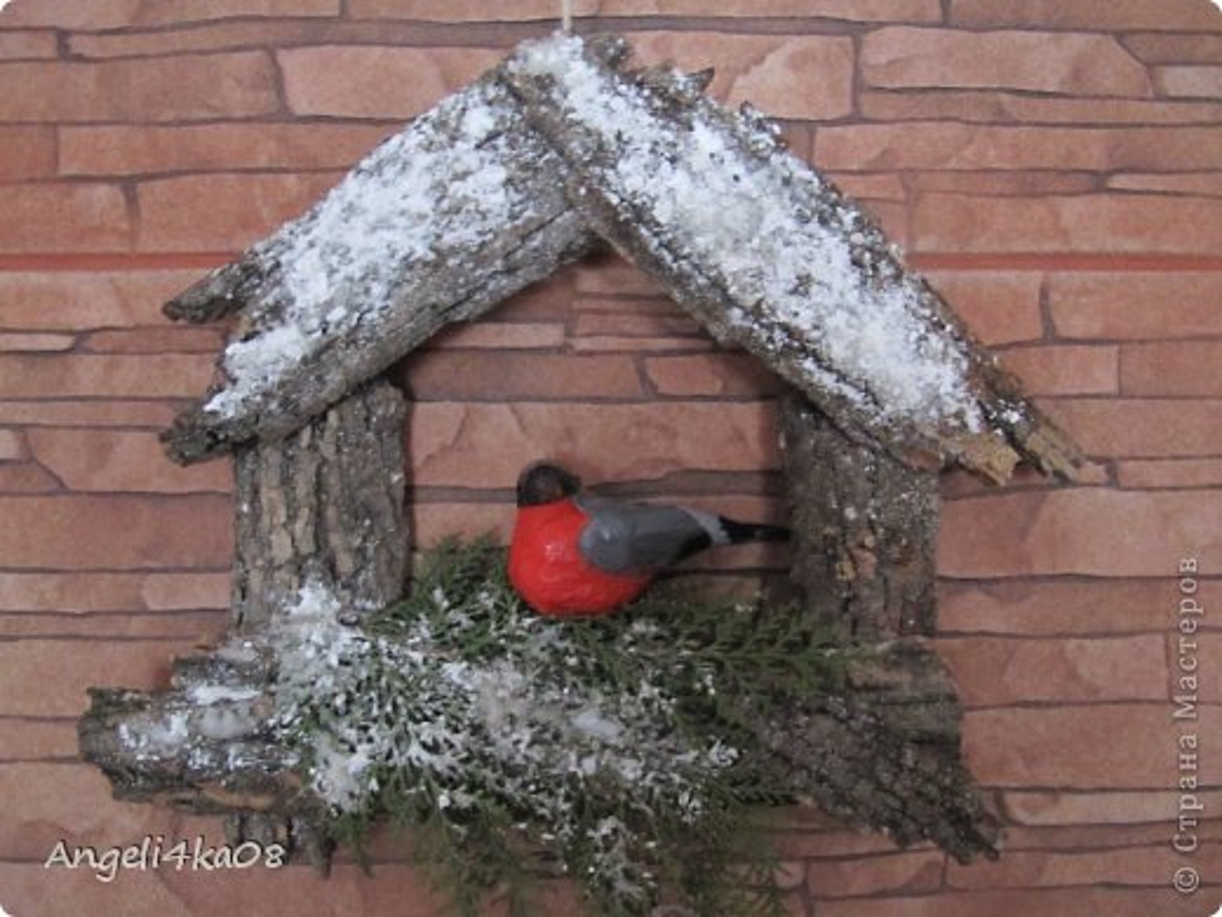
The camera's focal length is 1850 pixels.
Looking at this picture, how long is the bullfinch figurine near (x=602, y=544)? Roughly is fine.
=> 86 millimetres
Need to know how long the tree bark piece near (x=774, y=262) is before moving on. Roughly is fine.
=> 211 millimetres
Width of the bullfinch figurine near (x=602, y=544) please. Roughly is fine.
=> 42 millimetres
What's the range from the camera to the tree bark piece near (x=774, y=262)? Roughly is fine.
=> 561 millimetres
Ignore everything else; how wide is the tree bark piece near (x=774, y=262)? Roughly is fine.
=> 57 millimetres
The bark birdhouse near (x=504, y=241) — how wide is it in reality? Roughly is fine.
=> 260 millimetres
